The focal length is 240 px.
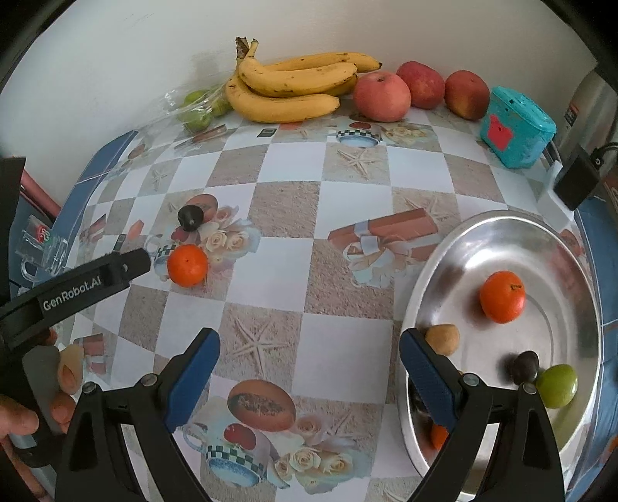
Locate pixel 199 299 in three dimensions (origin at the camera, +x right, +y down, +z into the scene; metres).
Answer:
(-0.096, 0.030, 0.193)

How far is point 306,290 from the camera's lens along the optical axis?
0.18 m

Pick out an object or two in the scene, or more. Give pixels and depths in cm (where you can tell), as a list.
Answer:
- orange [187,265]: 17.8 cm
- green fruit [556,385]
- steel bowl [433,270]: 13.8 cm
- teal box [516,128]
- brown fruit [443,339]: 13.1 cm
- black charger [576,180]

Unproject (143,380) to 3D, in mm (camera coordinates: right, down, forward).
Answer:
(-61, 43, 65)

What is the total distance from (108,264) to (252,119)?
0.28 metres

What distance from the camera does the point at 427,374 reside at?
80 millimetres

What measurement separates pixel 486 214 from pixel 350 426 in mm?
190

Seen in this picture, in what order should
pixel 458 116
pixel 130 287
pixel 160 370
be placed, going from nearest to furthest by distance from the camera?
pixel 160 370
pixel 130 287
pixel 458 116

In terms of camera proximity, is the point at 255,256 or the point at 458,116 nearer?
the point at 255,256

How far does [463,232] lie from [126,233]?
37.1 centimetres

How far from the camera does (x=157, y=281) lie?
20.9cm

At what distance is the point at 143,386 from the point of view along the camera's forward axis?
6.2 cm

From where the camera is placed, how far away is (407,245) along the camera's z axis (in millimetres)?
181

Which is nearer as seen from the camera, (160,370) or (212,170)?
(160,370)

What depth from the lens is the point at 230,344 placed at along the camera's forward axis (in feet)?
0.57

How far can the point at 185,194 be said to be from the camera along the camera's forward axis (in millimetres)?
249

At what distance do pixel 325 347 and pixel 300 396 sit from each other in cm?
4.0

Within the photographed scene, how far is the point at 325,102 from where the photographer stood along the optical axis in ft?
0.80
